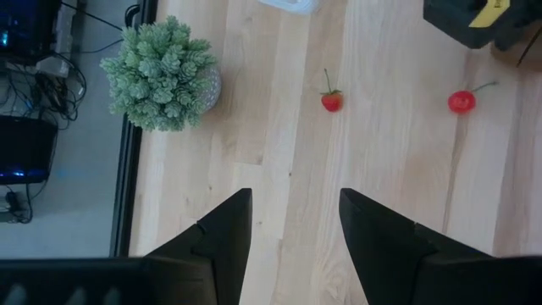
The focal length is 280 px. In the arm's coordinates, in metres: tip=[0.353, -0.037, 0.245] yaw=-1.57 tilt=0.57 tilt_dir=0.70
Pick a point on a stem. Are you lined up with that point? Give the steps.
Stem: at (494, 83)
Going straight down, the gripper lands at: (359, 184)
Gap right in the picture ≈ 0.142 m
Gap up in the picture ≈ 0.109 m
Picture right, in the arm's axes = (cos(yaw), sin(yaw)) = (cos(-1.57), sin(-1.57)) = (0.001, -1.000)
Picture up, in the arm's axes = (-sin(yaw), cos(yaw)) = (1.000, 0.001)
Move = gap right × picture right + gap up × picture up = 0.142 × (0.001, -1.000) + 0.109 × (1.000, 0.001) = (0.109, -0.142) m
New position = tip + move = (0.353, -0.037) + (0.109, -0.142) = (0.462, -0.179) m
Distance to move = √(0.109² + (-0.142)²) = 0.179 m
Lined up (within 0.02 m)? 0.179 ≥ 0.02, so no
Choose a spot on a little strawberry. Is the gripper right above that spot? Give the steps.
Little strawberry: at (332, 98)
Going straight down, the gripper lands at: (359, 184)
Gap right in the picture ≈ -0.029 m
Gap up in the picture ≈ 0.109 m
Picture right, in the arm's axes = (cos(yaw), sin(yaw)) = (cos(-1.57), sin(-1.57)) = (0.001, -1.000)
Picture up, in the arm's axes = (-sin(yaw), cos(yaw)) = (1.000, 0.001)
Move = gap right × picture right + gap up × picture up = -0.029 × (0.001, -1.000) + 0.109 × (1.000, 0.001) = (0.109, 0.029) m
New position = tip + move = (0.353, -0.037) + (0.109, 0.029) = (0.462, -0.008) m
Distance to move = √(0.109² + 0.029²) = 0.113 m
Lined up (within 0.02 m)? 0.113 ≥ 0.02, so no
